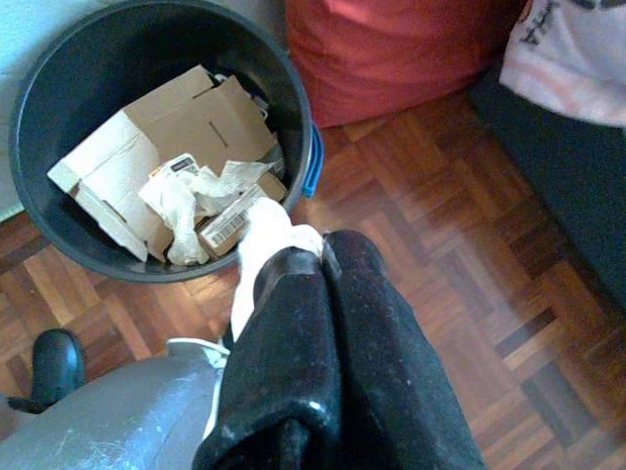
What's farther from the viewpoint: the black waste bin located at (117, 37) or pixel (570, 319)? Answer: Pixel (570, 319) is the farther one.
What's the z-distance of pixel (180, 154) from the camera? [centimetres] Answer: Maybe 52.9cm.
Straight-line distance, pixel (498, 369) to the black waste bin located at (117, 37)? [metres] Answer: Looks like 0.740m.
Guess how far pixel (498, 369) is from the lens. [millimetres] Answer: Looks like 680mm.
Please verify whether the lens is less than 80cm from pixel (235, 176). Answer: yes
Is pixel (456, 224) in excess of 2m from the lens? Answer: no
